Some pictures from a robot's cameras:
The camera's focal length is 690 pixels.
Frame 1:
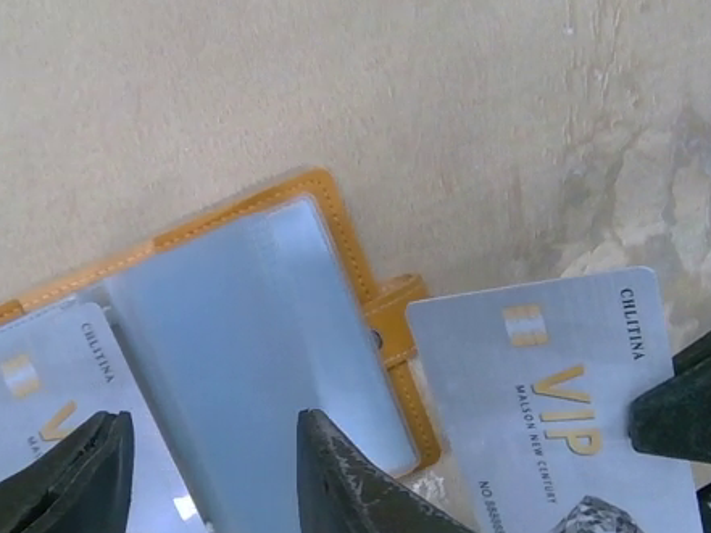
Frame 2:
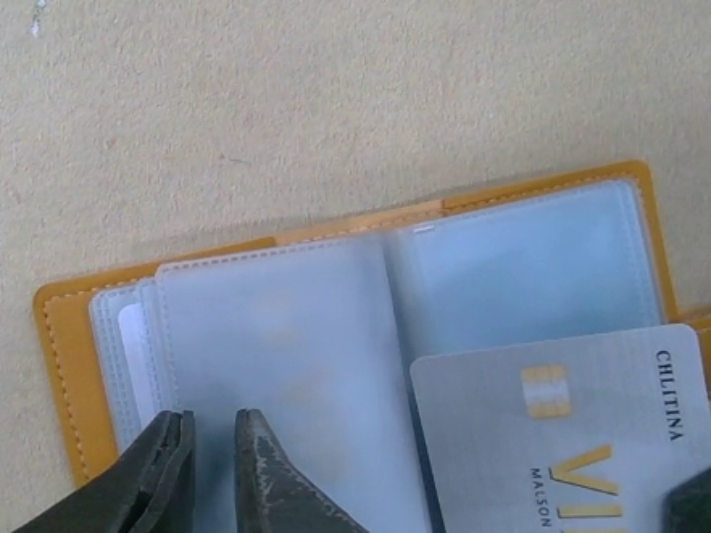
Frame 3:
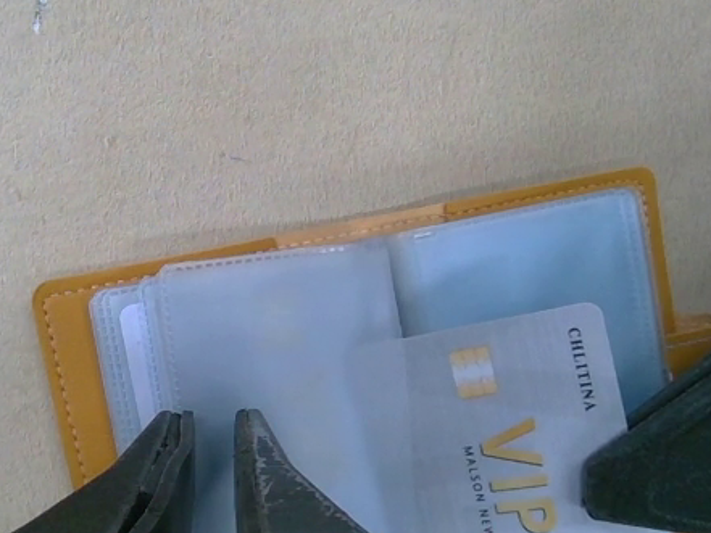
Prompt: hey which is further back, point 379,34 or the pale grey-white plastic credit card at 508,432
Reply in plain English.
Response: Of point 379,34 and the pale grey-white plastic credit card at 508,432, the more remote from the camera is point 379,34.

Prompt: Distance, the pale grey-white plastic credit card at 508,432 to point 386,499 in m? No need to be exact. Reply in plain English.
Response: The actual distance between the pale grey-white plastic credit card at 508,432 and point 386,499 is close to 0.03 m.

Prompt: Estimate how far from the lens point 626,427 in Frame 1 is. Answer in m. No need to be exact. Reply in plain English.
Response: Point 626,427 in Frame 1 sits 0.17 m from the camera.

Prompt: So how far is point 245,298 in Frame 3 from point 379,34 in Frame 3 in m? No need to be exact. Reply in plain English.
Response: Measured point to point, point 245,298 in Frame 3 and point 379,34 in Frame 3 are 0.07 m apart.

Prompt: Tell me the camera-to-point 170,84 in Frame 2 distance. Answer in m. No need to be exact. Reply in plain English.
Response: Point 170,84 in Frame 2 sits 0.16 m from the camera.

